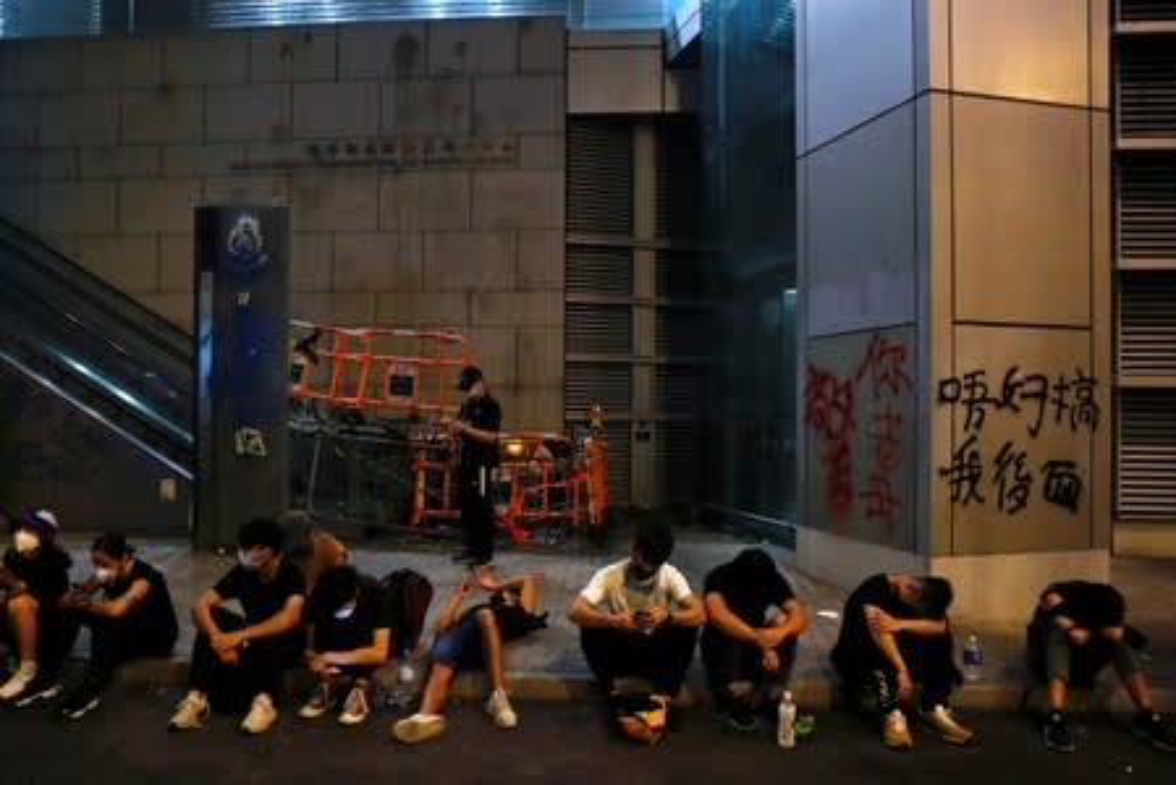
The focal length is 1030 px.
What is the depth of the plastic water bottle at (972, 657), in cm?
619.5
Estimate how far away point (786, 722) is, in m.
5.387
